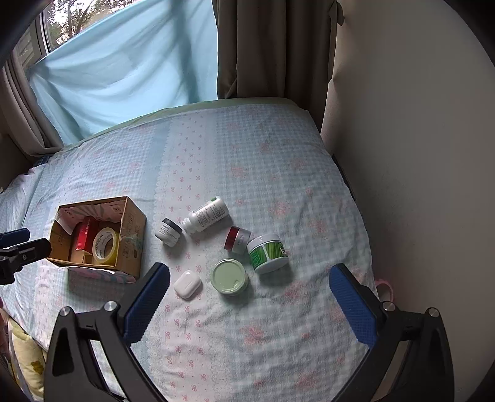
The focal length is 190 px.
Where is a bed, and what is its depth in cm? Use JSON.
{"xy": [254, 173], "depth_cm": 49.5}
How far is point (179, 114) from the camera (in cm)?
66.3
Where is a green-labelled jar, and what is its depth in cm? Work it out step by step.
Location: (268, 254)
Opposite edges: (249, 260), (283, 246)
Apparent size = √((283 − 249)² + (260 − 246)²) = 37 px
Physical size ≈ 6.8 cm
Depth = focal length × physical size / apparent size = 190 × 6.8 / 37 = 34.9 cm
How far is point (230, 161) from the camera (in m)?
0.521
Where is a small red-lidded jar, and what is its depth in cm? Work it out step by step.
Location: (237, 240)
Opposite edges: (233, 253), (240, 228)
Apparent size = √((240 − 233)² + (253 − 228)²) = 26 px
Physical size ≈ 5.2 cm
Depth = focal length × physical size / apparent size = 190 × 5.2 / 26 = 38.0 cm
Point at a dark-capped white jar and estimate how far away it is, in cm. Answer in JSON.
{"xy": [169, 232], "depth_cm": 37.8}
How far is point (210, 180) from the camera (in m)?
0.493
